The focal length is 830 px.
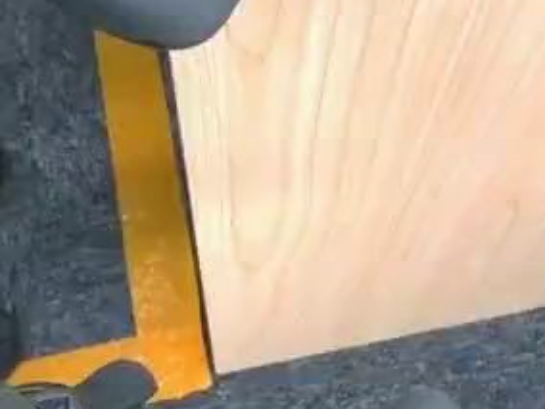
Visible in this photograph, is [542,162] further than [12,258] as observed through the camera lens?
No

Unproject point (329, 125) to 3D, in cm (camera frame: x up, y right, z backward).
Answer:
(2.9, 2.1, -31.3)

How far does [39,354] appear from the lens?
1.839 feet

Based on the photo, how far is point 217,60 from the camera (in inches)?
10.26

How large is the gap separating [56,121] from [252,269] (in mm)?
275

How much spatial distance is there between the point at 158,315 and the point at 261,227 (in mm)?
223

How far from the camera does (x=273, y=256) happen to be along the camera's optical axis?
1.350 ft

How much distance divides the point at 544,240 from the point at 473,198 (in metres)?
0.107

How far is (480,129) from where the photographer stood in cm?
34.8

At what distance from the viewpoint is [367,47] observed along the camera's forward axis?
27.5cm

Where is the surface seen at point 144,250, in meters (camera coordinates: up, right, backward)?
(-0.033, -0.092, -0.594)

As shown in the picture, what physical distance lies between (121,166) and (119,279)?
0.088 m

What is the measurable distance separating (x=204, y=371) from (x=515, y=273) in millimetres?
216

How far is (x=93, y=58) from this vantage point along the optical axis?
2.138ft

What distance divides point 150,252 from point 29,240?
8.7cm

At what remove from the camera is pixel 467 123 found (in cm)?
34.1

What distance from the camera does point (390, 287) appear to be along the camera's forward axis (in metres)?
0.496

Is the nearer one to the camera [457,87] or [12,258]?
[457,87]

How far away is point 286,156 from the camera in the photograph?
326mm

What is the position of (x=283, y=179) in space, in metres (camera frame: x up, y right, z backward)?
(0.010, 0.004, -0.343)
